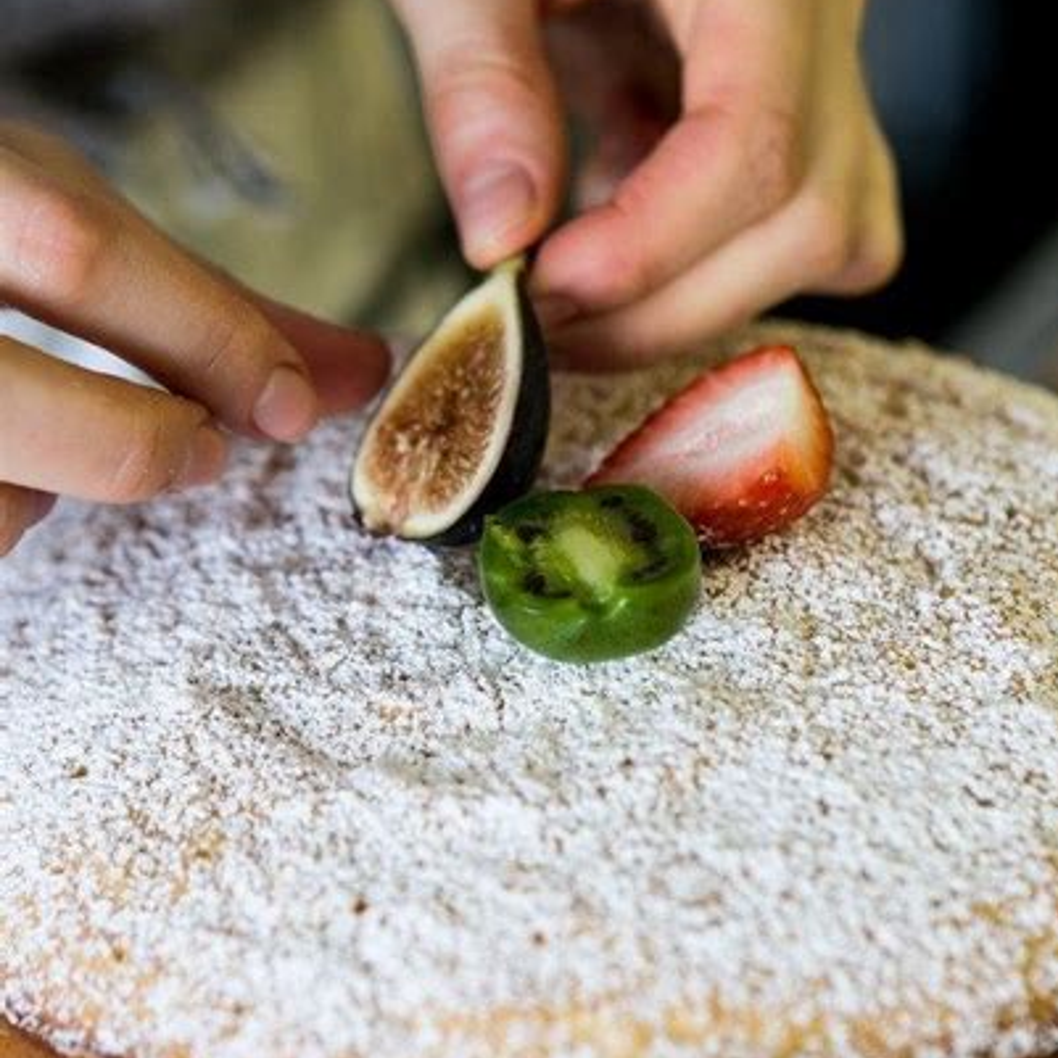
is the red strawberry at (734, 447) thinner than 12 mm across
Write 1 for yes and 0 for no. 0
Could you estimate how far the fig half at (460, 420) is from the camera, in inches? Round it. 18 in.
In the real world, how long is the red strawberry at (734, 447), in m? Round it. 0.04 m.
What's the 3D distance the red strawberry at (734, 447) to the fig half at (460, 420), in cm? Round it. 4 cm.
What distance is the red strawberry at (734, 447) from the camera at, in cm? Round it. 45 cm.
